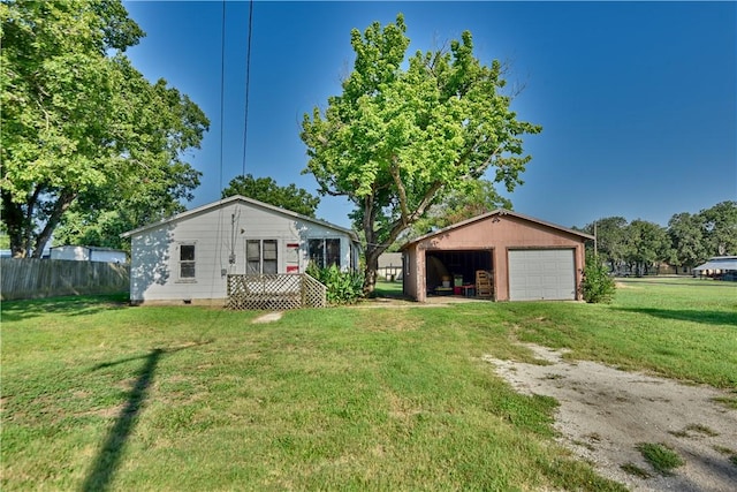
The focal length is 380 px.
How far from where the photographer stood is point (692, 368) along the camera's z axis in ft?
19.5

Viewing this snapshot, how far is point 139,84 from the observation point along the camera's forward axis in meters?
15.6

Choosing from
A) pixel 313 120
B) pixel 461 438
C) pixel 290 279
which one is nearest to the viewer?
pixel 461 438

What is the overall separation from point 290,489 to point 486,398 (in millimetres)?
2785

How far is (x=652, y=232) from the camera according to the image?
55500 millimetres

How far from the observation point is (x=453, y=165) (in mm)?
13969

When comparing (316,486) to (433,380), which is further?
(433,380)

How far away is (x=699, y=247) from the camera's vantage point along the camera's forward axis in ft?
180

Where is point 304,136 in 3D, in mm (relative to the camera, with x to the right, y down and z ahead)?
(-2994, -5125, 17969)

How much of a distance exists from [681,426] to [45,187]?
952 inches

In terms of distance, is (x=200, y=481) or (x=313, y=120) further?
(x=313, y=120)

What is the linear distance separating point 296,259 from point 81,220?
29.7 metres

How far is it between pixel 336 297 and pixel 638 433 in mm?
11459

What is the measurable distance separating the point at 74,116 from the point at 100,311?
21.8ft

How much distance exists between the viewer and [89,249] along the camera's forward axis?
28469mm

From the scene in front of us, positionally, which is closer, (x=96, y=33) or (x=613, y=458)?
(x=613, y=458)

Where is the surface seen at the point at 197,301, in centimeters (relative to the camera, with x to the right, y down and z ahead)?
(-671, 217, 1505)

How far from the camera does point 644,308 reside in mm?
12680

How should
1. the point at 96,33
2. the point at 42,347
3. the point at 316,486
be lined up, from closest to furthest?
the point at 316,486, the point at 42,347, the point at 96,33

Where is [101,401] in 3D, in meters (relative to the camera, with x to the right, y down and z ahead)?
(-3.22, 1.88, 4.64)

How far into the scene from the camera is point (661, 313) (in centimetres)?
1122

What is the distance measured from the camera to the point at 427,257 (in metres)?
22.9

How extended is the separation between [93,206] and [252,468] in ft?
84.0
